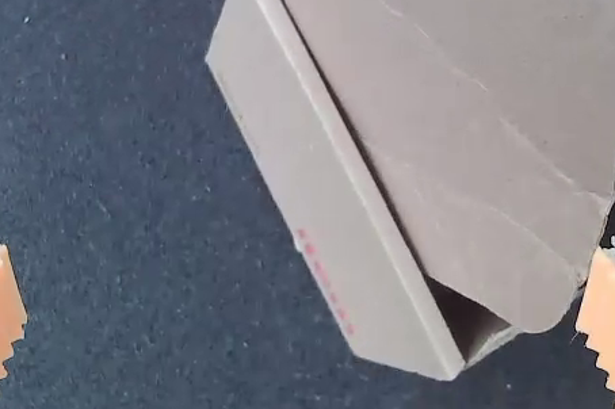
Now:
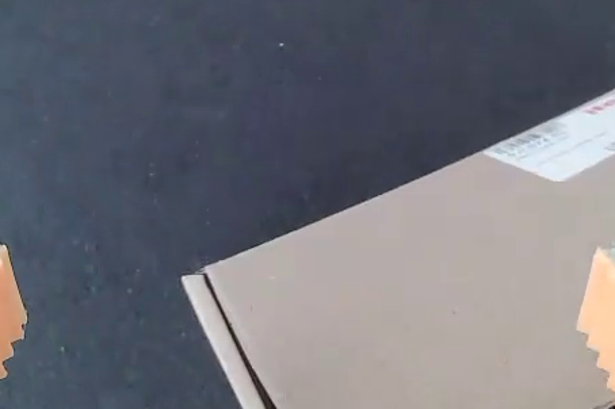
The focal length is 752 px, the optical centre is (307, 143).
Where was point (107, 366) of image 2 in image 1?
[112, 72]
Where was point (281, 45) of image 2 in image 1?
out of view
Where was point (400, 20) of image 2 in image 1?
out of view
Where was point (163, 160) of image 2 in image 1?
out of view
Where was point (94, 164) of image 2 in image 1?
out of view
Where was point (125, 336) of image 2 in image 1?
[134, 41]
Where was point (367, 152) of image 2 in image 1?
out of view
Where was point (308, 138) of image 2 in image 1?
out of view
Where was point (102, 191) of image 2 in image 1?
out of view
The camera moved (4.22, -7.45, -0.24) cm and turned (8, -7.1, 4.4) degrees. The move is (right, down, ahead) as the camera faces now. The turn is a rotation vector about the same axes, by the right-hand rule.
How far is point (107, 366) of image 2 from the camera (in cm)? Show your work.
Match in image 1: (112, 72)
Lens distortion: too large to triangulate
Estimated depth ~ 28.3 cm
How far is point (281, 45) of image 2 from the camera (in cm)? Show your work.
Match in image 1: out of view, so can't triangulate
Estimated depth ~ 34.5 cm
